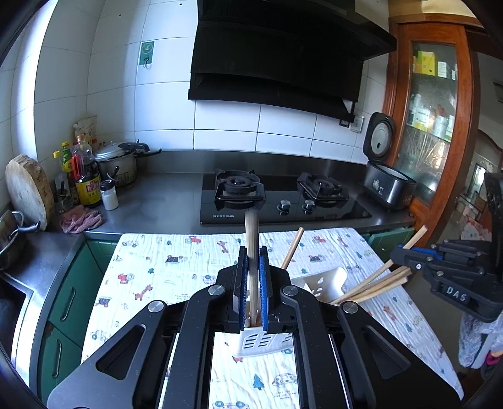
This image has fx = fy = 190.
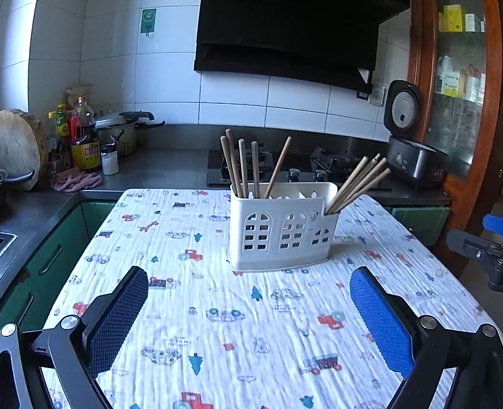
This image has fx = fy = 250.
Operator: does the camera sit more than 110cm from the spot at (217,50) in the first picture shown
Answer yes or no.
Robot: No.
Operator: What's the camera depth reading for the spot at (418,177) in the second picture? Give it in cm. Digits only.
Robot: 97.6
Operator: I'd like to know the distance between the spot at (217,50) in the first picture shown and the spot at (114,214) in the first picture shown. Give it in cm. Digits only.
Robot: 80.1
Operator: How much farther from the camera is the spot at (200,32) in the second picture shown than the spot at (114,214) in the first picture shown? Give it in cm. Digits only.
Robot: 31.4
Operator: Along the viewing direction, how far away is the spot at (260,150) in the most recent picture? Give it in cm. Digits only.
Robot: 106.6
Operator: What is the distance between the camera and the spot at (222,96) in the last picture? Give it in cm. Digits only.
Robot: 113.6
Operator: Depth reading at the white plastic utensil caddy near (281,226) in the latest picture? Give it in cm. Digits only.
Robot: 40.9
